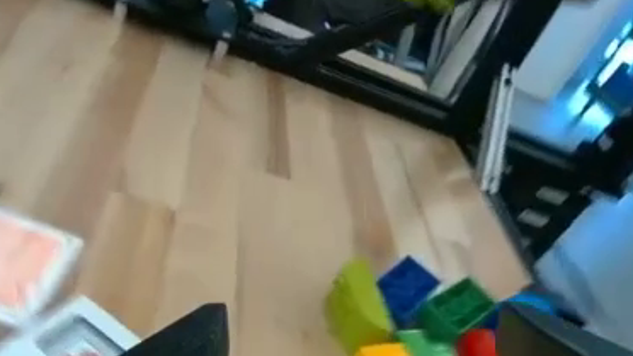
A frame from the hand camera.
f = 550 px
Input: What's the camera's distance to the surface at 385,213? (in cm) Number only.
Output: 48.8
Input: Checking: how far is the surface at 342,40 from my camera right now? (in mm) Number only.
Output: 635
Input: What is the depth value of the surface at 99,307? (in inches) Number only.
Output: 10.2
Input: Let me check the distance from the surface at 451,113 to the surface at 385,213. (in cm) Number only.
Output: 25.8
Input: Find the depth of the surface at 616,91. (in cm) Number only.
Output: 404.6
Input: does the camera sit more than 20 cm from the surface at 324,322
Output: yes
